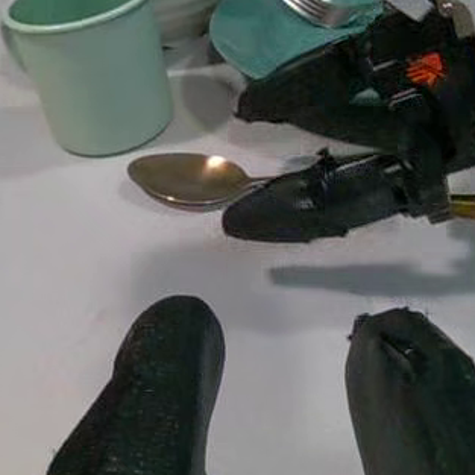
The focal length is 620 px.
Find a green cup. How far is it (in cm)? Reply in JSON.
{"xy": [81, 32], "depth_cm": 30.2}
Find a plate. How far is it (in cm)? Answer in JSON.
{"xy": [255, 32], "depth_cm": 40.1}
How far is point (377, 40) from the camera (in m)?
0.219
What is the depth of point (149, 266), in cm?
29.0
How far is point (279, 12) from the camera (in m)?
0.422
